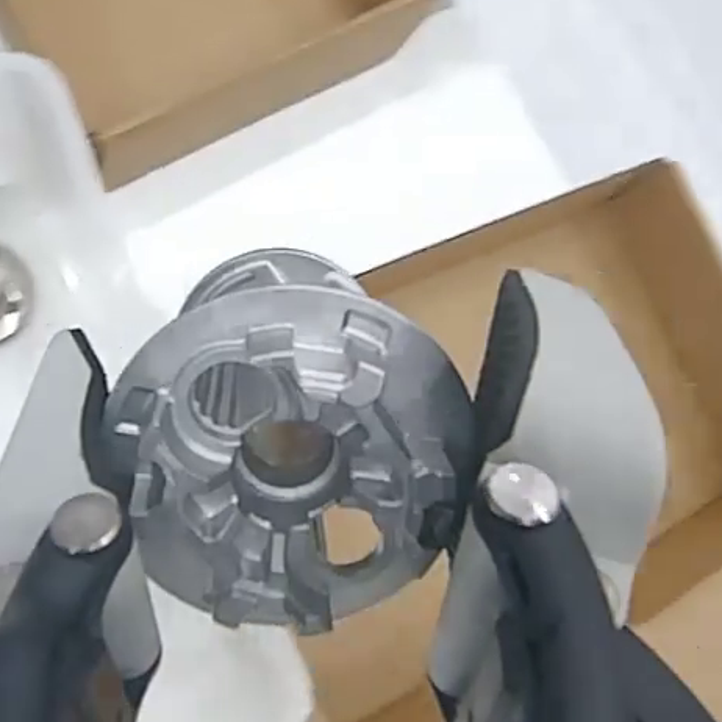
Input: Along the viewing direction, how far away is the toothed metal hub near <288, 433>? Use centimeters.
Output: 11.3 cm.
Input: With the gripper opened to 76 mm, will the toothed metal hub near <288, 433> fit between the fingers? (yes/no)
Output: yes
